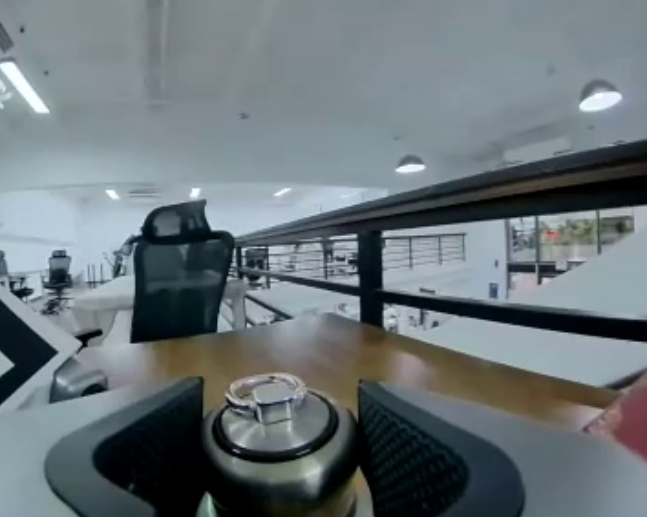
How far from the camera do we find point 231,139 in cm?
423.7

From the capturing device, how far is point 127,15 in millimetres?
1771

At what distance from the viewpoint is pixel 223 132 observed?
163.34 inches

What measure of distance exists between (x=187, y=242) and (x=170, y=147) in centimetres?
381.0

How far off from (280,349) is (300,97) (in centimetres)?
454.8

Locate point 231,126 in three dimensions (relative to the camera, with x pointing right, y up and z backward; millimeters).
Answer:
(-1510, 2223, -4169)

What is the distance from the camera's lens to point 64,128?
2.923 m

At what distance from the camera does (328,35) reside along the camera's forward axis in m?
2.823

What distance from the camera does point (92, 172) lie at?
3.352 m

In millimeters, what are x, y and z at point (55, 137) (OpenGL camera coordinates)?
(-4102, 1889, -2879)

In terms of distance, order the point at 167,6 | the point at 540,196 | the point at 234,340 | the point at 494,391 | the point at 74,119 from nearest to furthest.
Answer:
the point at 494,391 < the point at 540,196 < the point at 234,340 < the point at 167,6 < the point at 74,119

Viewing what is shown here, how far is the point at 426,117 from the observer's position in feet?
15.896

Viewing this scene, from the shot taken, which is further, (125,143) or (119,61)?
(125,143)

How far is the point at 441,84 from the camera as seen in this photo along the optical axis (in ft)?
12.655

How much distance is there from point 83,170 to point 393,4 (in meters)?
4.908

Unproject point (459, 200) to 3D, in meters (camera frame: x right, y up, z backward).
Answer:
(0.244, 0.102, -0.470)

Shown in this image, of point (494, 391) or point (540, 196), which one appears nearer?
point (494, 391)

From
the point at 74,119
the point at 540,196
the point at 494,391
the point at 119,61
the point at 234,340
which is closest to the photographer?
the point at 494,391

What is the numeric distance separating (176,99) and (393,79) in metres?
3.414

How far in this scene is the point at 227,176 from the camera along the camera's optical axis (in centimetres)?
445.0

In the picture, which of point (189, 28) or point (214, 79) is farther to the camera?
point (214, 79)

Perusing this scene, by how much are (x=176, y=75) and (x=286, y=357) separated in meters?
4.313

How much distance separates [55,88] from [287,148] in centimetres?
381.8
